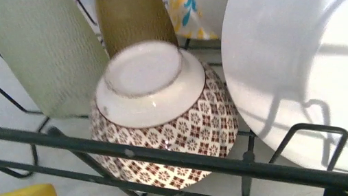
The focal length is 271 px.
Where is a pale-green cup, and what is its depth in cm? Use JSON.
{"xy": [35, 39], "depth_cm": 19.4}
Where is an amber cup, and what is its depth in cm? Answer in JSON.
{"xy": [135, 15], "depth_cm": 22.8}
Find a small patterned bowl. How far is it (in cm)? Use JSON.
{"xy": [165, 129], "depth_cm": 16.1}
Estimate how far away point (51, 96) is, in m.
0.225
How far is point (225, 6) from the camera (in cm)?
17.6
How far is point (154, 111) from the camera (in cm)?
16.0
